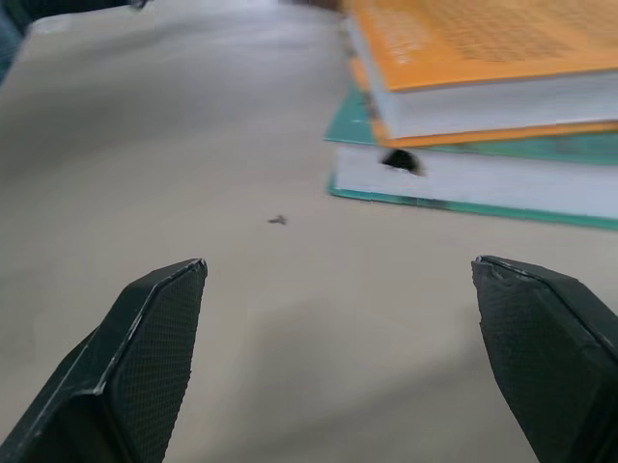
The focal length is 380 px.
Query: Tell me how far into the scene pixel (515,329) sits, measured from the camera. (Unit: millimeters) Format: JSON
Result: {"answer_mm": 79}
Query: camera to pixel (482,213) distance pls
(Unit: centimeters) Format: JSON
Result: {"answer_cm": 16.8}
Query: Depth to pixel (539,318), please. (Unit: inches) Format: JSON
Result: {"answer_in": 2.8}
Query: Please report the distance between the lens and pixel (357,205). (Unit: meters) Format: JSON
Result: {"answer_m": 0.182}
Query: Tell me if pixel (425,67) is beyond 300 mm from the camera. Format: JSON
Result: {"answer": false}
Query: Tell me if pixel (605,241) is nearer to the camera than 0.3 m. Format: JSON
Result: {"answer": true}
